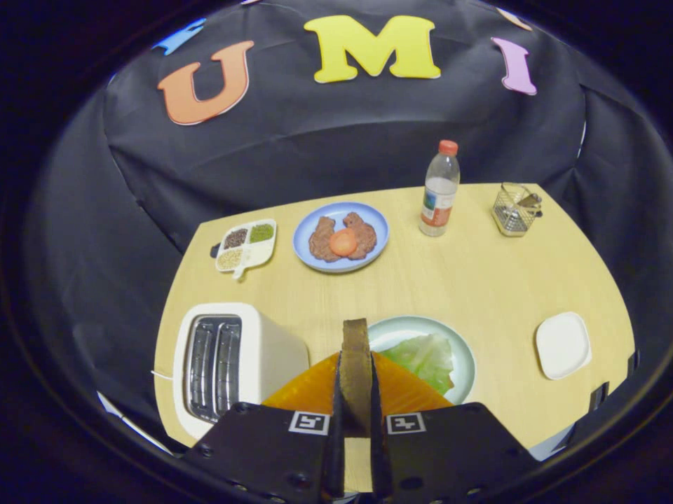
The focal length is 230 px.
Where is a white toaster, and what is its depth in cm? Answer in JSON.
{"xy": [240, 358], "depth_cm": 17.6}
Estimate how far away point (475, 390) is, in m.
0.253
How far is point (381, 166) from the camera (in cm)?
66.2
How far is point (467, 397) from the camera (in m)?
0.247
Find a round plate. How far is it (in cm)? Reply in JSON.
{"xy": [334, 211], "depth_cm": 53.9}
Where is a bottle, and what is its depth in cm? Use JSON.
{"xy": [443, 172], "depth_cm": 35.0}
